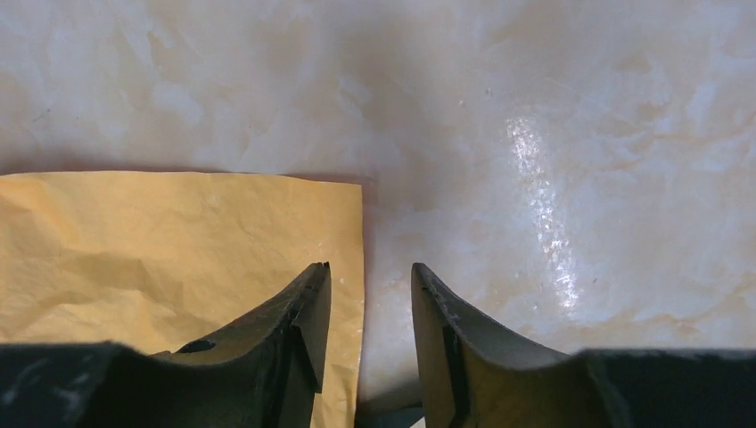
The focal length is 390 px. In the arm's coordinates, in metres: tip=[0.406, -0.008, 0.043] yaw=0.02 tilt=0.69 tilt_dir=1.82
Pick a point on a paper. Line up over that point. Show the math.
Paper: pixel (145, 254)
Spot straight below the gripper: (379, 251)
Error right in the picture ≈ -0.118 m
Error up in the picture ≈ -0.008 m
Picture right, in the arm's axes = (cos(yaw), sin(yaw)) = (cos(0.02), sin(0.02)) = (1.000, 0.020)
Picture up, in the arm's axes = (-sin(yaw), cos(yaw)) = (-0.020, 1.000)
Move = error right × picture right + error up × picture up = -0.118 × (1.000, 0.020) + (-0.008) × (-0.020, 1.000) = (-0.118, -0.010) m
Target = tip + move = (0.406, -0.008) + (-0.118, -0.010) = (0.288, -0.018) m
Length of the move = √((-0.118)² + (-0.010)²) = 0.118 m
Lined up to begin with (within 0.02 m)? 0.118 ≥ 0.02, so no
